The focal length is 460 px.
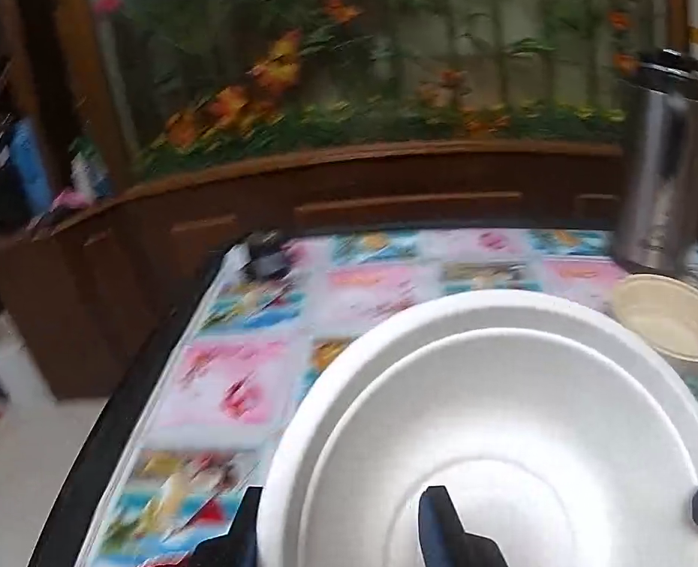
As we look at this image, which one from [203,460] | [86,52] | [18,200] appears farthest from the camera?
[18,200]

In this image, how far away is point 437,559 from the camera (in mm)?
87

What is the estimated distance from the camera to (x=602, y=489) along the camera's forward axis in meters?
0.136

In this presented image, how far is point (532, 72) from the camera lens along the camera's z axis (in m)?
1.229

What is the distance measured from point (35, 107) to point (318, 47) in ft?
3.017

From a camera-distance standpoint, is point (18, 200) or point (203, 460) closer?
point (203, 460)

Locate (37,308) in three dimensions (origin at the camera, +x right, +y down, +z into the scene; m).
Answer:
(-1.102, 0.034, 1.372)

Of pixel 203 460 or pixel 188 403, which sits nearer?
pixel 203 460

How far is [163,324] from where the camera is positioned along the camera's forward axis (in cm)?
56.0

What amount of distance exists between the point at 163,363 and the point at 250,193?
94.3 cm

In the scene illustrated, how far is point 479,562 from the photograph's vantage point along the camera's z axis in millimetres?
77

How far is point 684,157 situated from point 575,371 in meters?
0.472

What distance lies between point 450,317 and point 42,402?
6.632 ft

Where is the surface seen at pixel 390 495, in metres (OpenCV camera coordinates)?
(0.013, 0.065, 0.131)

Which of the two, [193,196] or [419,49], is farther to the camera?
[193,196]

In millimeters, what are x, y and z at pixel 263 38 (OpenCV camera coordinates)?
(-240, -721, 1189)

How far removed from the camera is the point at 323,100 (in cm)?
130.6

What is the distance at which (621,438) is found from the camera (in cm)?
13.8

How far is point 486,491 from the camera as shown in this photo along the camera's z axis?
13.8 cm

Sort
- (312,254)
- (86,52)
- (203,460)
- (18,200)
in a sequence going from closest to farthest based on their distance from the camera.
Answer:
(203,460) < (312,254) < (86,52) < (18,200)

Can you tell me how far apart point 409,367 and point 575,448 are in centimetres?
7.2

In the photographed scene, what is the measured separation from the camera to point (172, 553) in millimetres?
276

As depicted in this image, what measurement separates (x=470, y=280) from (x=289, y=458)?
481mm
